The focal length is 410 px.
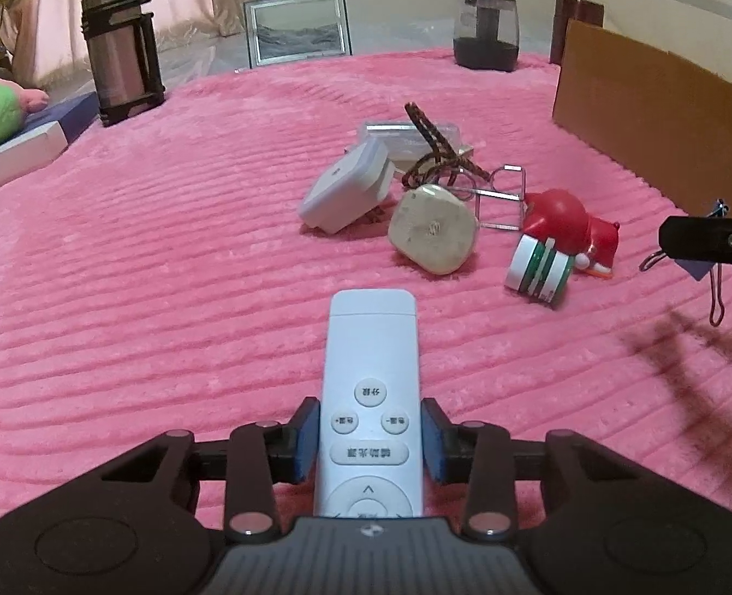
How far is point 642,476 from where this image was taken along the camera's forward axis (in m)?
0.064

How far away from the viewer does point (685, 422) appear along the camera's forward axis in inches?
5.79

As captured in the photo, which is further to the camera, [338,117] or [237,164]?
[338,117]

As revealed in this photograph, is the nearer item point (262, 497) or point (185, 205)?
point (262, 497)

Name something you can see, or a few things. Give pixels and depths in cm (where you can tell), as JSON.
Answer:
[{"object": "white charger", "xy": [344, 188], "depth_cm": 24.2}, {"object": "green-and-white striped roll", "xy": [537, 270], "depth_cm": 20.3}, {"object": "cream rounded case", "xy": [432, 229], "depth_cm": 22.6}, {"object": "white remote control", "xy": [369, 393], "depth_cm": 14.5}, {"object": "steel flask", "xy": [120, 49], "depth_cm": 50.1}, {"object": "clear plastic packet", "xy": [415, 136]}]

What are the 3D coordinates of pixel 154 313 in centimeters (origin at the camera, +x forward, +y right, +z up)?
(22.4, -12.8, -0.9)

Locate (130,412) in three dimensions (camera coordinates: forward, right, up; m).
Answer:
(0.173, -0.117, -0.056)

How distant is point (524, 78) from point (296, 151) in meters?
0.439

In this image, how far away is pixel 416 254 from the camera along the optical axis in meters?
0.232

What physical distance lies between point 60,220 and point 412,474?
410 mm

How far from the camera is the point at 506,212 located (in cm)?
28.2

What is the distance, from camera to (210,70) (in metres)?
0.758

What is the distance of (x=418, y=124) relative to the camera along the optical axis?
0.275 metres

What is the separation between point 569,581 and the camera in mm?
42

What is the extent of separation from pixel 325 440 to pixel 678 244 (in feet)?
0.528

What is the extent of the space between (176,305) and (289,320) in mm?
74

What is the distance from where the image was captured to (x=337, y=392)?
146 mm

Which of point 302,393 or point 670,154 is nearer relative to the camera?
point 302,393
